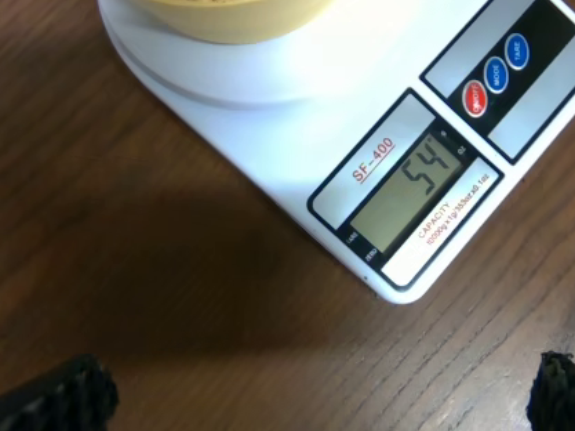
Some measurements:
> Aligning with the scale near 385,115. Lateral correction? Vertical correction?
[A] left by 2.5 cm, then down by 3.1 cm [B] right by 2.5 cm, then up by 3.1 cm [C] left by 2.5 cm, then up by 3.1 cm [D] right by 2.5 cm, then down by 3.1 cm
[B] right by 2.5 cm, then up by 3.1 cm
> How far are you from the bowl near 257,18? Measure from the fingertips.
[A] 11.8 cm [B] 17.7 cm
[A] 11.8 cm
> What side-to-side motion aligns the claw with the display near 425,171?
[A] right by 4.2 cm [B] left by 4.2 cm
[A] right by 4.2 cm
> For the gripper to line up with the display near 425,171, what vertical move in the gripper frame is needed?
up by 1.0 cm
> Tell me how much farther the gripper must advance to line up with the display near 425,171.
[A] 5.4 cm [B] 10.8 cm
[B] 10.8 cm
